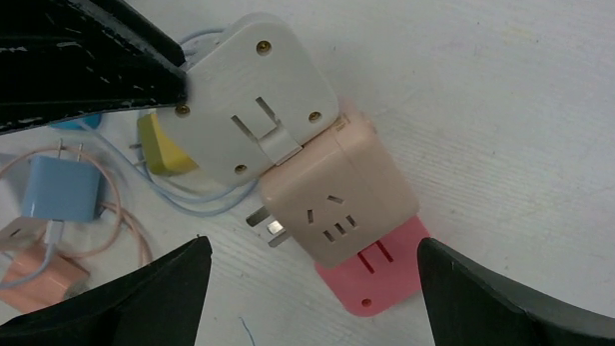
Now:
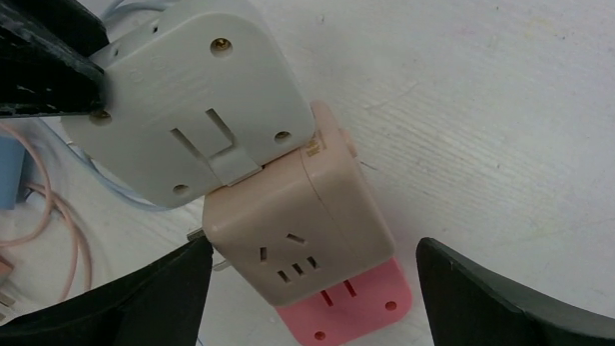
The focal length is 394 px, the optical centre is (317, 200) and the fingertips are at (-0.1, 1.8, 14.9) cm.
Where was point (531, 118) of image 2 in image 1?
[518, 110]
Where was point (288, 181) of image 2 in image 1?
[323, 153]
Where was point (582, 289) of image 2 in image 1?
[583, 255]
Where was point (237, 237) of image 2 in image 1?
[288, 202]
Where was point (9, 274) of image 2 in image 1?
[86, 280]
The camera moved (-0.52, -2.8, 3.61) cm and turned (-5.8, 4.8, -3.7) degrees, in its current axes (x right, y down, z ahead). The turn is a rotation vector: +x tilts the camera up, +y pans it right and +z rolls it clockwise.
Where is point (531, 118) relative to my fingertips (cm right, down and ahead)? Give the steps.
Same point in image 1: (518, 110)
Lens distortion: small
Without the rotation = (518, 110) rotated by (5.8, -4.8, 3.7) degrees = (489, 83)
Parallax in x = 489 - 531 = -42 px
Pixels from centre = 489 - 317 = 172 px
Depth = (focal length * move right - pixels from centre * move ahead) / parallax = (394 * (-0.52) - 172 * 3.61) / (-42) = (-204.88 - 620.92) / (-42) = -825.8 / (-42) = 19.7 cm
Right of the camera = (x - centre x) * depth / focal length = (531 - 317) * 19.7 / 394 = 10.7 cm
Down from the camera = (y - centre y) * depth / focal length = (118 - 200) * 19.7 / 394 = -4.1 cm
Offset = (right, down, depth) - fingertips = (10.7, -4.1, 19.7) - (-0.1, 1.8, 14.9) = (10.8, -5.9, 4.8) cm
If I closed now, would that point be between the fingertips? no
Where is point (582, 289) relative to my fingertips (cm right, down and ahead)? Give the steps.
Same point in image 1: (583, 255)
Lens distortion: small
Without the rotation = (583, 255) rotated by (5.8, -4.8, 3.7) degrees = (532, 228)
Parallax in y = 228 - 289 = -61 px
Pixels from centre = 228 - 200 = 28 px
Depth = (focal length * move down - pixels from centre * move ahead) / parallax = (394 * (-2.8) - 28 * 3.61) / (-61) = (-1103.2 - 101.08) / (-61) = -1204.28 / (-61) = 19.7 cm
Right of the camera ≈ 13.4 cm
Down from the camera ≈ 4.5 cm
Offset = (right, down, depth) - fingertips = (13.4, 4.5, 19.7) - (-0.1, 1.8, 14.9) = (13.5, 2.7, 4.8) cm
If I closed now, would that point be between the fingertips? no
